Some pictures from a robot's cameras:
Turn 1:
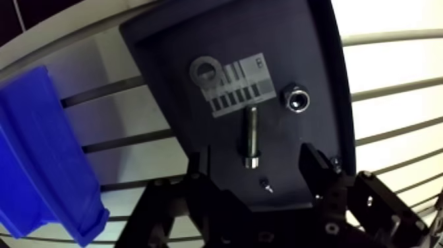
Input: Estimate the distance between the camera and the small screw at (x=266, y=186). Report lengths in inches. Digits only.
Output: 8.8
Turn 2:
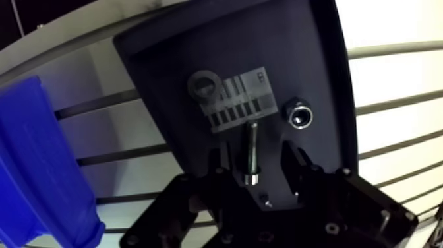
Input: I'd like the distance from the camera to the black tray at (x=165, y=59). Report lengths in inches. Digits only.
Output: 6.3
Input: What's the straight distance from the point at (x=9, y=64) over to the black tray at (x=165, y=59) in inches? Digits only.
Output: 5.7
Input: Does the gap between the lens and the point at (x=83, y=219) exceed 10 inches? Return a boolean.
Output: false
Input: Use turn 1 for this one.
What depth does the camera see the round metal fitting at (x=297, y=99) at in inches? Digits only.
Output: 7.0
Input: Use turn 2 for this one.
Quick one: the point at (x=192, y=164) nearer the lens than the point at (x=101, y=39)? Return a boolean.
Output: false
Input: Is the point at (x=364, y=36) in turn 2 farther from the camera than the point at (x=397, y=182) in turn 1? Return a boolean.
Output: false
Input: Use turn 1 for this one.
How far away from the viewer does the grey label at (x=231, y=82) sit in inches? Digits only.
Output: 7.0
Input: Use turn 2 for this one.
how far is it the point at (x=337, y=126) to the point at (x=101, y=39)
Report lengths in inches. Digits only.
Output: 7.4
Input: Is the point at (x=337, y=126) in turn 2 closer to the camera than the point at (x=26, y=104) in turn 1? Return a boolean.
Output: false
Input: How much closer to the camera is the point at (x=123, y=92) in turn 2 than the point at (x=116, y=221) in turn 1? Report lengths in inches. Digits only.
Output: 3.7
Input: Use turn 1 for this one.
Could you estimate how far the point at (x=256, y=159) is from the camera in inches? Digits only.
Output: 7.8
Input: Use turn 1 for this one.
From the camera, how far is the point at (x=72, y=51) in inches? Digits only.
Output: 6.8
